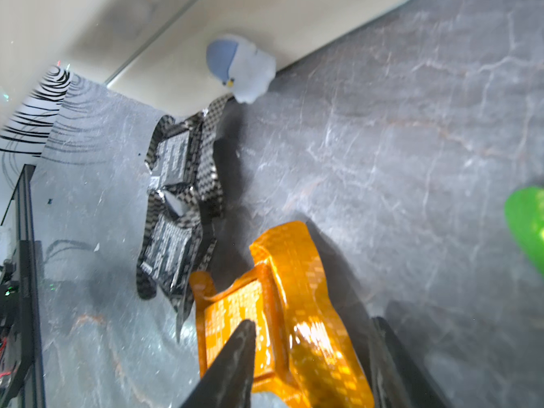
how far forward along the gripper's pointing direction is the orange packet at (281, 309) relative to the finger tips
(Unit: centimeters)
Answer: 1.0 centimeters
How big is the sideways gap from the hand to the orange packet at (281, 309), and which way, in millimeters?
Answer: Left 13 millimeters
